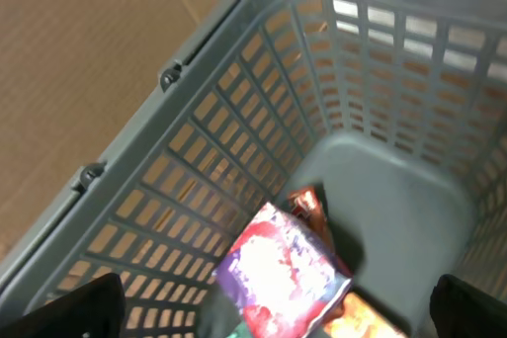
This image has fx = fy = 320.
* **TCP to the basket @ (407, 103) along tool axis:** 27 cm
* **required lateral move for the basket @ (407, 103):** Right
